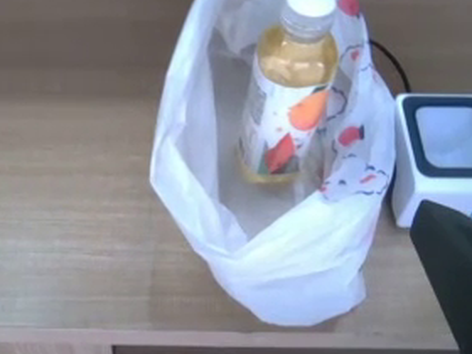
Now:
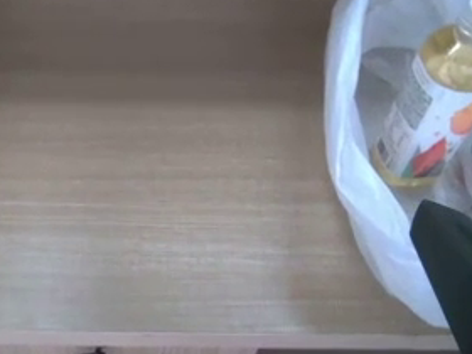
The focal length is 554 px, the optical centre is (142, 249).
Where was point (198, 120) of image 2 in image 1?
[70, 117]
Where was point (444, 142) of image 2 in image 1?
[290, 138]
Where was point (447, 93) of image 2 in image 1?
[278, 88]
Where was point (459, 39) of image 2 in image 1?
[285, 34]
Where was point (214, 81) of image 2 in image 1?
[94, 79]
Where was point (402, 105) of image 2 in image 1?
[249, 101]
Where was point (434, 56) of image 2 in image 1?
[265, 52]
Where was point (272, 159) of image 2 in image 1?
[137, 155]
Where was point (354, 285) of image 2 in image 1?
[196, 281]
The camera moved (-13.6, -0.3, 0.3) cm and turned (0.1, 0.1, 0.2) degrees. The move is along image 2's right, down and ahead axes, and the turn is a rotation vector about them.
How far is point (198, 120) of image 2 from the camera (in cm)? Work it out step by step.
Match in image 1: (70, 117)
Lens distortion: small
Without the rotation = (70, 117) rotated by (-0.1, -0.1, -0.2) degrees = (69, 118)
Shift in x = 69 - 198 = -129 px
Pixels from centre = 69 - 142 = -73 px
Depth = (focal length · move right - pixels from centre · move ahead) / shift = (554 · (-13.6) - (-73) · 0.3) / (-129) = (-7534.4 - (-21.9)) / (-129) = -7512.5 / (-129) = 58.2 cm
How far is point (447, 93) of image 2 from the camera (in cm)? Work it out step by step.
Match in image 1: (278, 88)
Lens distortion: small
Without the rotation = (278, 88) rotated by (-0.1, -0.1, -0.2) degrees = (276, 89)
Shift in x = 276 - 447 = -171 px
Pixels from centre = 276 - 142 = 134 px
Depth = (focal length · move right - pixels from centre · move ahead) / shift = (554 · (-13.6) - 134 · 0.3) / (-171) = (-7534.4 - 40.2) / (-171) = -7574.6 / (-171) = 44.3 cm
